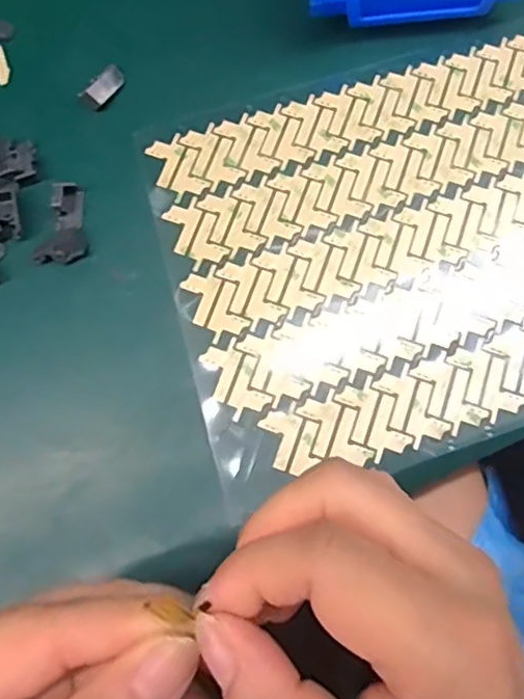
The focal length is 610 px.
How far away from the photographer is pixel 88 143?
0.973ft

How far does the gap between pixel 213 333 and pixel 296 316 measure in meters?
0.04

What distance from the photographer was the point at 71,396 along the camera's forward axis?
0.940ft

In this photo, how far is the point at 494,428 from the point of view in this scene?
25.3 centimetres

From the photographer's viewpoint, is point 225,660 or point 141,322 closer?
point 225,660

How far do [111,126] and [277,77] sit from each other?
3.33 inches

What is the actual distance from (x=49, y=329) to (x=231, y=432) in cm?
9.5

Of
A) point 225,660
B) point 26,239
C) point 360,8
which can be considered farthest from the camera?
point 26,239

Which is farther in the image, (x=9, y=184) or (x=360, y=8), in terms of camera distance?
(x=9, y=184)

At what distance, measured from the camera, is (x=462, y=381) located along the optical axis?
25.8 centimetres

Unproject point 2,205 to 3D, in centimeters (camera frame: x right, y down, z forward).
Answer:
(-11.9, -6.8, 29.2)

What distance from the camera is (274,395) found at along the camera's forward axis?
0.27m

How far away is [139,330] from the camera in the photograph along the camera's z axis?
11.19 inches

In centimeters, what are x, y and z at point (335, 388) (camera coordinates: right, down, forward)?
(3.2, 1.6, 26.6)

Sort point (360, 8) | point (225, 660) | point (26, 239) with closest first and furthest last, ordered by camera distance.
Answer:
point (225, 660) < point (360, 8) < point (26, 239)

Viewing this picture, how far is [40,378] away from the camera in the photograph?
0.29 m

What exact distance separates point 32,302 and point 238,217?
99 millimetres

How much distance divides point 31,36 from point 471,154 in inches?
8.97

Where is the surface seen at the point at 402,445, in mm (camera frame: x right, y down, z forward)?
(58, 39, 259)

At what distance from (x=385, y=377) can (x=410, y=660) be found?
13.7cm

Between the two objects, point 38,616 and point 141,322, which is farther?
point 141,322

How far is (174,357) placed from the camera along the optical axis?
28.0 centimetres

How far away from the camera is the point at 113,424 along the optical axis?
0.28 m
